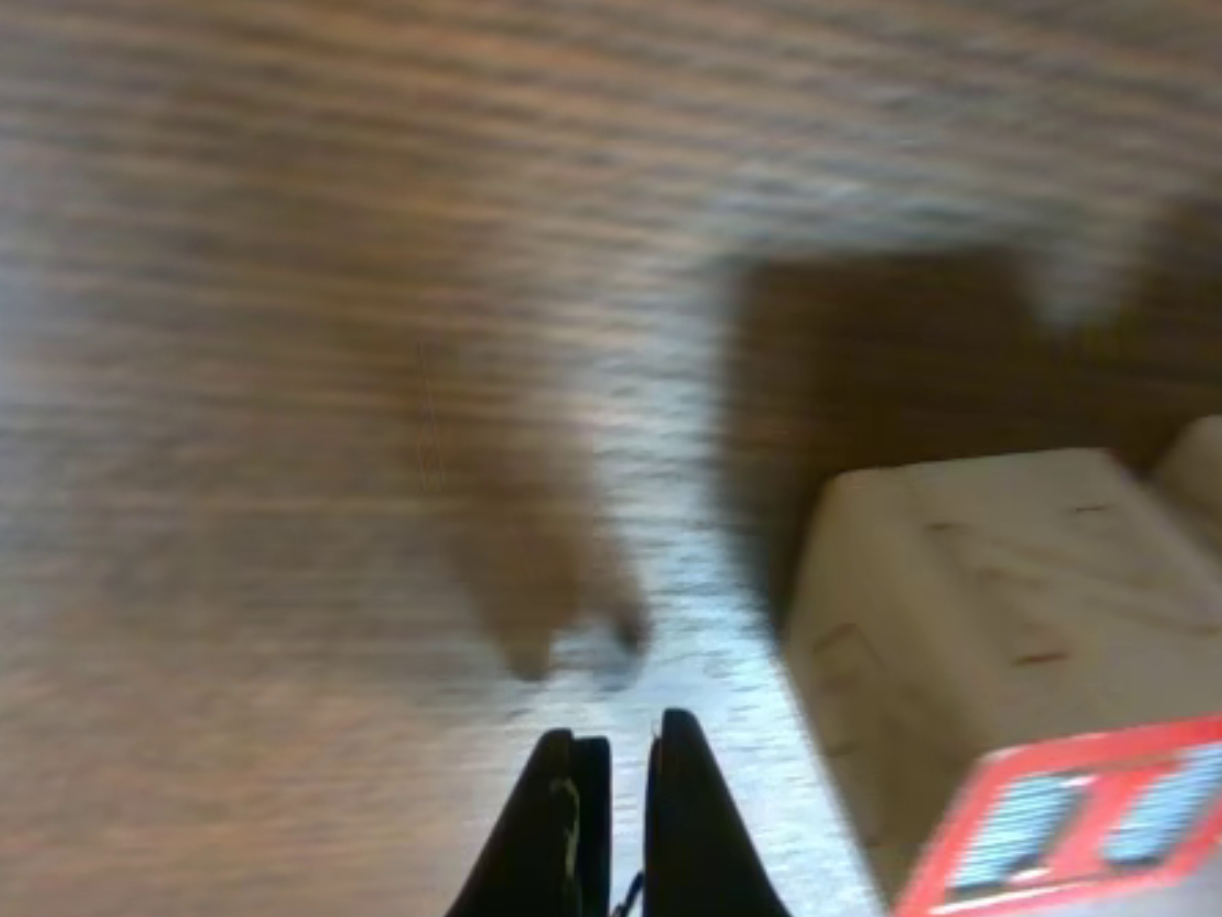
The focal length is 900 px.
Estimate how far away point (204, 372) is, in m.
0.068
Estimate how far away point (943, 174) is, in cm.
6.7
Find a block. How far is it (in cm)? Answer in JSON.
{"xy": [1066, 706], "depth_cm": 6.3}
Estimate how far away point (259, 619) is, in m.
0.085
